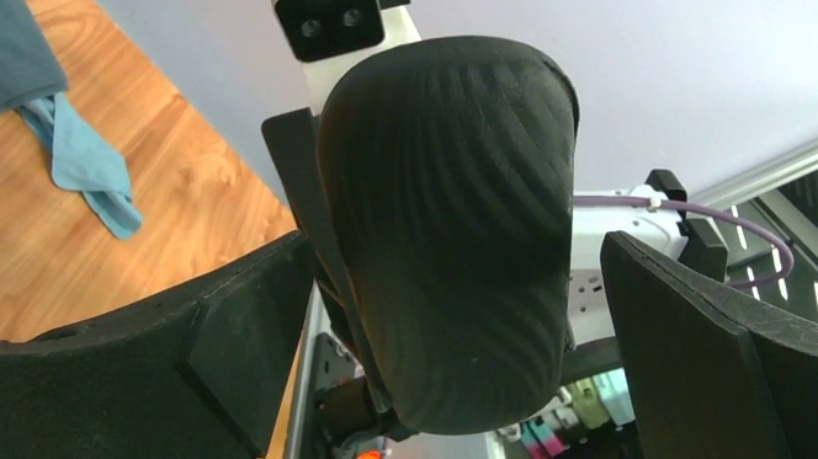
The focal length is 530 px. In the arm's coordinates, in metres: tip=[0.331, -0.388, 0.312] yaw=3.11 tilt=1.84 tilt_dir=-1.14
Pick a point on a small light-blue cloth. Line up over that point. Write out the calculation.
Small light-blue cloth: at (89, 169)
Spot straight below the gripper: below the picture
Gap right in the picture: about -0.092 m
Gap up in the picture: about 0.247 m
Picture right, in the arm's axes = (cos(yaw), sin(yaw)) = (cos(3.11), sin(3.11)) = (-1.000, 0.032)
Picture up, in the arm's axes = (-sin(yaw), cos(yaw)) = (-0.032, -1.000)
Move = gap right * picture right + gap up * picture up = -0.092 * (-1.000, 0.032) + 0.247 * (-0.032, -1.000) = (0.084, -0.250) m
Target = tip + move = (0.331, -0.388) + (0.084, -0.250) = (0.415, -0.638) m
Distance to move = sqrt(0.084^2 + (-0.250)^2) = 0.264 m
Lined up to begin with (within 0.02 m)? 0.264 >= 0.02, so no
